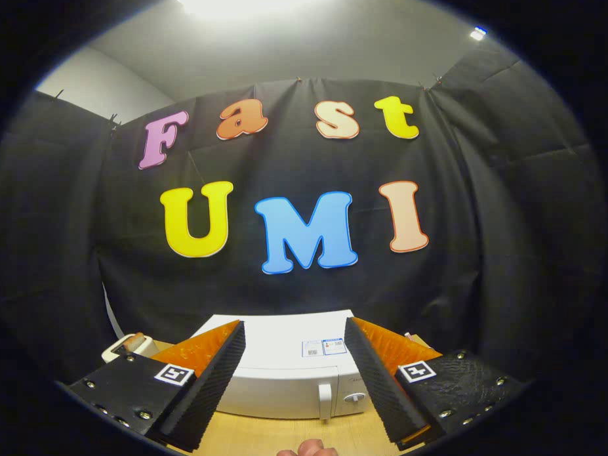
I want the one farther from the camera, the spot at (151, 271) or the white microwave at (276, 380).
spot at (151, 271)

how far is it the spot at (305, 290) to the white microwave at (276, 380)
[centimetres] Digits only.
43.2

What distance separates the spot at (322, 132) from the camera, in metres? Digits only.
0.784

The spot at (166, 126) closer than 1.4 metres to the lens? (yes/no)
Yes

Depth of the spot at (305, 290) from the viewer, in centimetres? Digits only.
70.2

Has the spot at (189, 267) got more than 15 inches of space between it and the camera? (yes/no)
Yes

